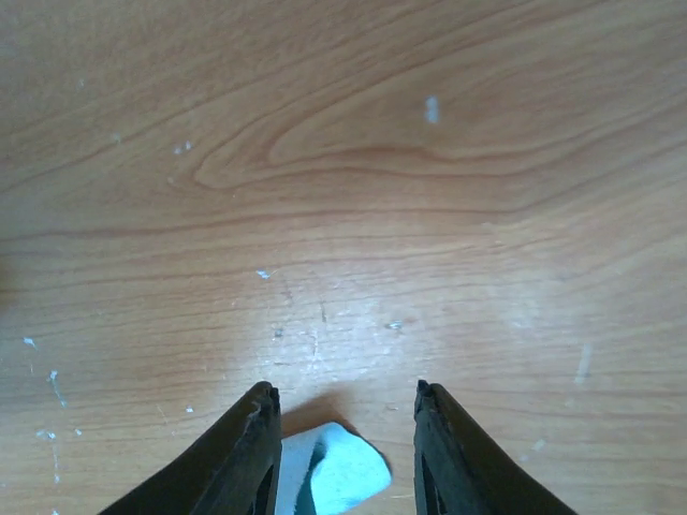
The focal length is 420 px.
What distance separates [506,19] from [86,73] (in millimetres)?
124

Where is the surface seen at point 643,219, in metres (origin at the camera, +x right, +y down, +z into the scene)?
(0.084, -0.010, 0.116)

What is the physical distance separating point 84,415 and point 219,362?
0.266 feet

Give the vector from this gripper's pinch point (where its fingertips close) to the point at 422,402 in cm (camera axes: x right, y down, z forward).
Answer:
(1.5, -0.2, -0.9)

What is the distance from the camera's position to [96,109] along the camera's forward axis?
134 millimetres

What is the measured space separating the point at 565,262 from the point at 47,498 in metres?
0.270

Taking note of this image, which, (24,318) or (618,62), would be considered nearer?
(618,62)

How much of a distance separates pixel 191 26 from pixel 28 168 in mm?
81

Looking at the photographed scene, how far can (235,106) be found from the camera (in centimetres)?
12.5

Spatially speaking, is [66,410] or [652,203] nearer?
[652,203]

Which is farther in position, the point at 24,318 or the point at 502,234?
the point at 24,318

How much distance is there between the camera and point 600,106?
4.24 inches

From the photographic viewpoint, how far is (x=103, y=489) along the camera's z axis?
0.207 meters

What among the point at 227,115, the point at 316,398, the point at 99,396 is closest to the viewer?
the point at 227,115

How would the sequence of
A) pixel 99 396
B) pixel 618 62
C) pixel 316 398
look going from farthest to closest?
pixel 99 396 → pixel 316 398 → pixel 618 62

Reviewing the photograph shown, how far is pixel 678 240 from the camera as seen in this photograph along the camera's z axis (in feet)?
0.381

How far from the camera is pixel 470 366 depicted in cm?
14.3

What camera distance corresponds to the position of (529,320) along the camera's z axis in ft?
0.435

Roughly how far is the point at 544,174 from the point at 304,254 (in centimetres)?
7.6

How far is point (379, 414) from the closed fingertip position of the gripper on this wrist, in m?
0.068

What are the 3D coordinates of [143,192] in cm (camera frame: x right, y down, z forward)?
(-6.8, -2.1, 14.1)

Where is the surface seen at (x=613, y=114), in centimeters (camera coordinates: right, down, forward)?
(7.0, -3.7, 10.8)

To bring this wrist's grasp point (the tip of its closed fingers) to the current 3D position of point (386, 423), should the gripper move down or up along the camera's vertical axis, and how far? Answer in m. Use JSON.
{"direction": "down", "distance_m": 0.031}

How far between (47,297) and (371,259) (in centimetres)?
13.3

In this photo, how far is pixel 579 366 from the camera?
0.135m

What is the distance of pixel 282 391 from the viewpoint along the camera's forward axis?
0.531ft

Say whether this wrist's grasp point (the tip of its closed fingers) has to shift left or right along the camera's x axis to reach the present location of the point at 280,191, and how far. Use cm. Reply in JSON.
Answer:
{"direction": "left", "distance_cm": 2.1}
